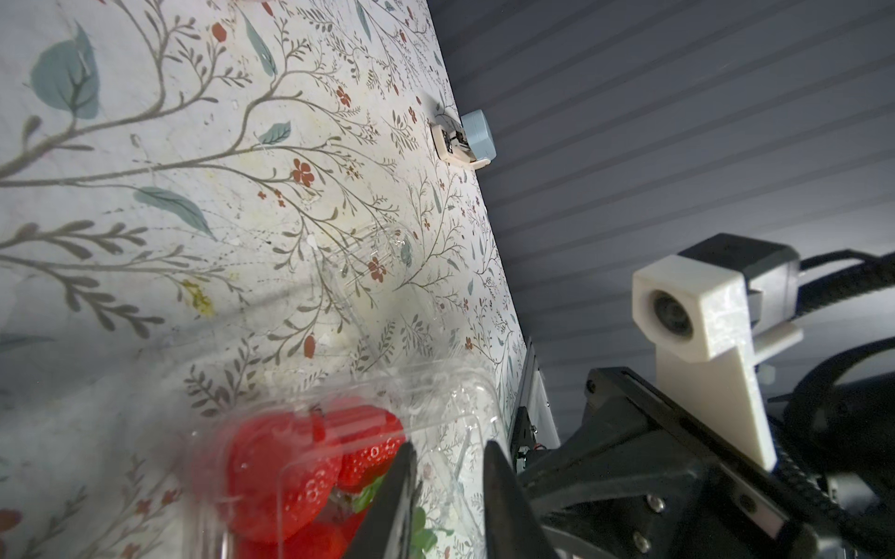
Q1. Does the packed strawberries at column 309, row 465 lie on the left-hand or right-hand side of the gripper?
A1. I'd say left.

